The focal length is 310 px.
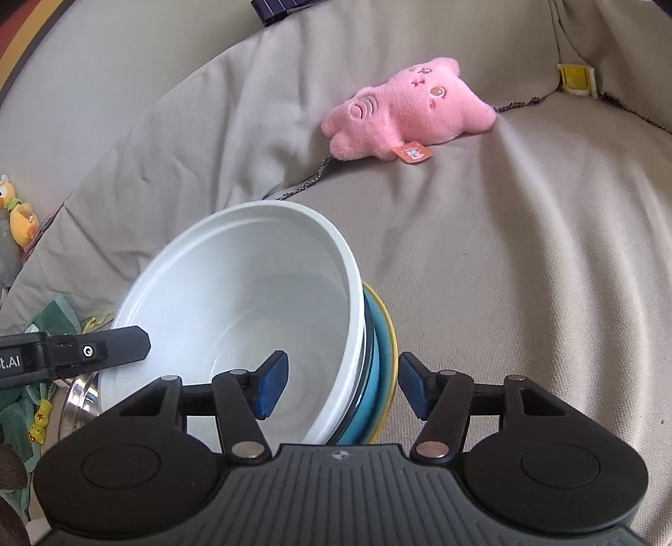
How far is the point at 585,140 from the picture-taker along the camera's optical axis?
26.1 cm

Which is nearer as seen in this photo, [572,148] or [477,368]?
[477,368]

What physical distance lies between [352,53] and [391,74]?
0.232 feet

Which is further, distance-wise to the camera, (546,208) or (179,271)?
(546,208)

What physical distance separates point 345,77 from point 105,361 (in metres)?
0.489

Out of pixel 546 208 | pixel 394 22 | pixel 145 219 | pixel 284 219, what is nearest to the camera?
pixel 284 219

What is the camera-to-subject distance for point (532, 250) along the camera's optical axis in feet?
0.651

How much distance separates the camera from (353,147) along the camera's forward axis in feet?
1.357

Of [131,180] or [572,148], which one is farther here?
[131,180]

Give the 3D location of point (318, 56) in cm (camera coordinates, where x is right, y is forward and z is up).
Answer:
(-3.5, 40.1, 35.7)

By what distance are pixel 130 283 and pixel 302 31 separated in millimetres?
636

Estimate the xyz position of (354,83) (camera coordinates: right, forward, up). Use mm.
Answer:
(21, 430, 317)

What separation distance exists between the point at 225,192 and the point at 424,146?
33.3 cm

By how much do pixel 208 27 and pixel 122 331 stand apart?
2.426ft

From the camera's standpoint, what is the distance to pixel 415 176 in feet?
1.126

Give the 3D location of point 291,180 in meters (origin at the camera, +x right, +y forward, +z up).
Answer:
(-0.084, 0.508, 0.173)

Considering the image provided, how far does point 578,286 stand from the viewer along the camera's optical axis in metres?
0.167

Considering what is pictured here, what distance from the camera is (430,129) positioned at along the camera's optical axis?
14.57 inches

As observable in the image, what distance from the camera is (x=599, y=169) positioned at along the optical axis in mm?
223

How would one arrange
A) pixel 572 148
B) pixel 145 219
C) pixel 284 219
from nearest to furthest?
1. pixel 284 219
2. pixel 572 148
3. pixel 145 219

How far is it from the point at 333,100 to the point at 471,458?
50.9 centimetres

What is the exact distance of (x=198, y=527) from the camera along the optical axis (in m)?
0.034

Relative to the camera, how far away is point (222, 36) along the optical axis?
518mm
